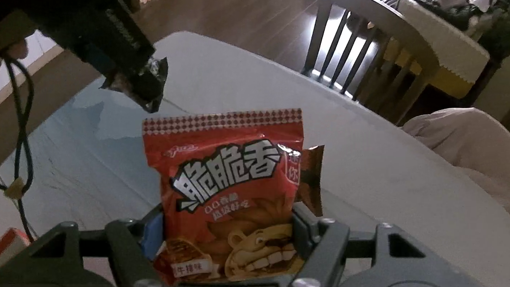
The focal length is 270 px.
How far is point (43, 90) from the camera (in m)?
1.379
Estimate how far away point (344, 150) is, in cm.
37.3
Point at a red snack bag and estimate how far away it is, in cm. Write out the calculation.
Pixel: (229, 169)
Edge pixels: (162, 201), (296, 191)
Span in pixels = √((296 - 162)² + (201 - 191)²) = 134 px
Physical span ≈ 6.0 cm
Distance from the camera = focal length × physical span / span in pixels = 270 × 6.0 / 134 = 12.1 cm
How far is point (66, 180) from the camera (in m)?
0.325
